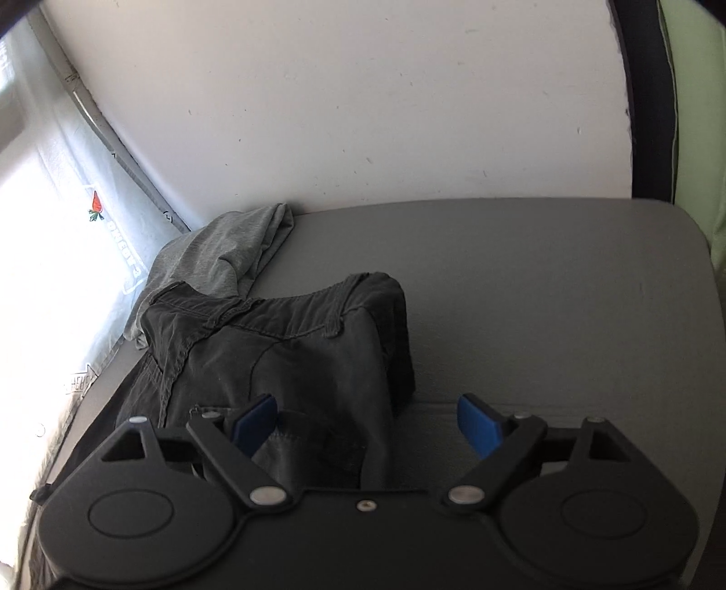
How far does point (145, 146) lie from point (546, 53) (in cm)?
58.6

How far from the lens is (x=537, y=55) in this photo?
0.157 metres

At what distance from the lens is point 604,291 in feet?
0.573

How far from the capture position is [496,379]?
0.177 m

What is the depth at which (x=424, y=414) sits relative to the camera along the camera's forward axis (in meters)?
0.184

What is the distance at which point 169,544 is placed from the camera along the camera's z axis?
0.037 meters

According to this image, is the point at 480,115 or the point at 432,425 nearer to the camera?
the point at 432,425

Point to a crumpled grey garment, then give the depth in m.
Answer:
(227, 254), 0.344 m

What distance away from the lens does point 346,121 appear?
0.278 m

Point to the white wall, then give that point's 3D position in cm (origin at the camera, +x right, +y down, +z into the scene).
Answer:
(363,91), at (-0.7, -19.2, 24.5)

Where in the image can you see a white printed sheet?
(54, 254)

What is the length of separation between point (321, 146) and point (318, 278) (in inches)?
5.58

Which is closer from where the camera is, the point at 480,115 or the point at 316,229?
the point at 480,115

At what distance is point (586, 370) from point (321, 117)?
1.010ft

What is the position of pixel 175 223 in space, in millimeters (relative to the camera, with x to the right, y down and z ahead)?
(-377, -173, 550)

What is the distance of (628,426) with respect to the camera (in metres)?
0.123

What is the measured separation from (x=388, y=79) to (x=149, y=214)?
516 mm

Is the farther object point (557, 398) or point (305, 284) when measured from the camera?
point (305, 284)

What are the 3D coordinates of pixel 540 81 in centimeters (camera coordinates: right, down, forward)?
(12.0, -16.4, 17.3)

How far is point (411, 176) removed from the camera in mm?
303
